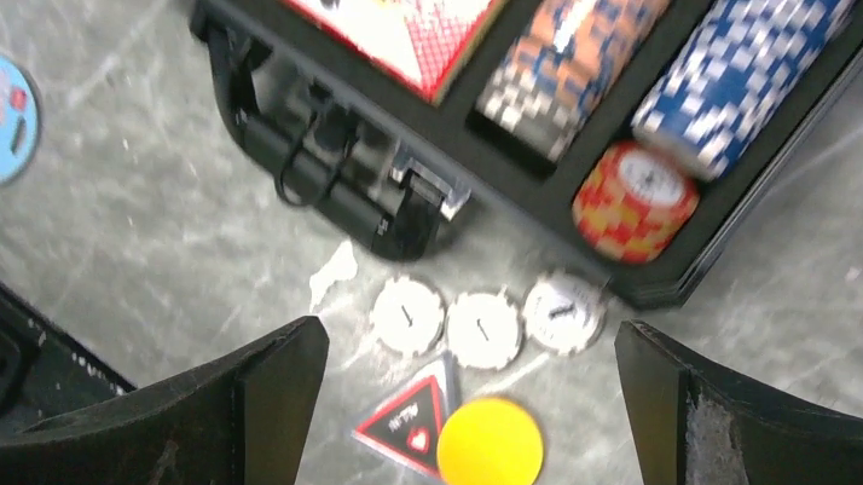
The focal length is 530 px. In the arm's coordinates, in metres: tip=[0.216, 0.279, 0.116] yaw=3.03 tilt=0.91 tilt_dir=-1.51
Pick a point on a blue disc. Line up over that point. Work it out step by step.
Blue disc: at (1, 90)
Spot straight below the gripper: (526, 309)
Offset right in the picture ~ -0.320 m
Offset up in the picture ~ 0.128 m
Picture right, in the arm's axes = (cos(yaw), sin(yaw)) = (cos(3.03), sin(3.03)) = (-0.994, 0.111)
Picture up, in the arm's axes = (-sin(yaw), cos(yaw)) = (-0.111, -0.994)
Move = offset right * picture right + offset up * picture up = -0.320 * (-0.994, 0.111) + 0.128 * (-0.111, -0.994) = (0.304, -0.163) m
Goal = tip + move = (0.216, 0.279) + (0.304, -0.163) = (0.520, 0.116) m
Length of the move = sqrt(0.304**2 + (-0.163)**2) = 0.345 m
Lined up to begin with (within 0.02 m)? 0.345 >= 0.02, so no
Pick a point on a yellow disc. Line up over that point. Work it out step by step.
Yellow disc: at (490, 438)
Spot straight below the gripper: (526, 309)
Offset right in the picture ~ -0.017 m
Offset up in the picture ~ -0.062 m
Picture right, in the arm's axes = (cos(yaw), sin(yaw)) = (cos(3.03), sin(3.03)) = (-0.994, 0.111)
Picture up, in the arm's axes = (-sin(yaw), cos(yaw)) = (-0.111, -0.994)
Move = offset right * picture right + offset up * picture up = -0.017 * (-0.994, 0.111) + (-0.062) * (-0.111, -0.994) = (0.024, 0.060) m
Goal = tip + move = (0.216, 0.279) + (0.024, 0.060) = (0.240, 0.339) m
Length of the move = sqrt(0.024**2 + 0.060**2) = 0.065 m
Lined up to begin with (within 0.02 m)? 0.065 >= 0.02, so no
